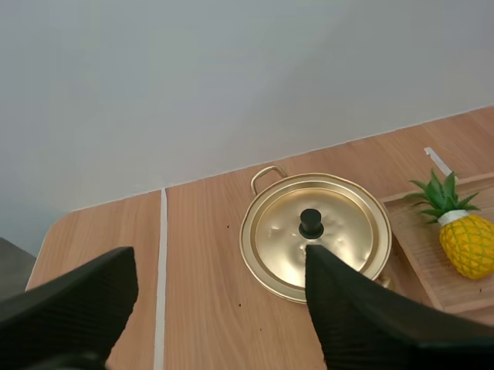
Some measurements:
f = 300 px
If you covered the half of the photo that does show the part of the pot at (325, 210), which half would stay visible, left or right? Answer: left
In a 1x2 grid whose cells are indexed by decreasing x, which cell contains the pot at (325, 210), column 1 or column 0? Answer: column 0
